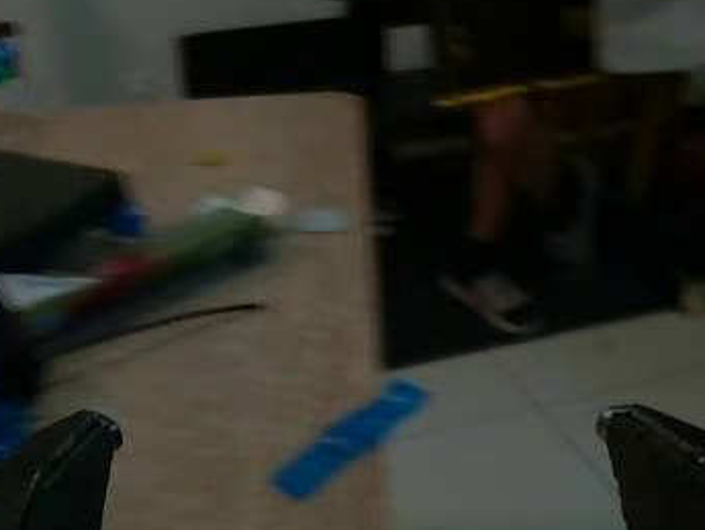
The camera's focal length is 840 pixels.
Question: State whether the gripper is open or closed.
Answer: The gripper is open.

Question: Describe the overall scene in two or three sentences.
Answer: A dim, blurry view shows a light wooden-looking tabletop with assorted clutter on its left side and a blue strip near its right edge. Beyond the table, a person's leg and shoe are visible over a dark floor area, next to pale floor tiles. Two dark gripper fingers show at the bottom corners.

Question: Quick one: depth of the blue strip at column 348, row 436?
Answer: Approximately 0.314 meters.

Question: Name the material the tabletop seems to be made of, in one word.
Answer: Wood

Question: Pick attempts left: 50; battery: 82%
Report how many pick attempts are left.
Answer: 50 pick attempts

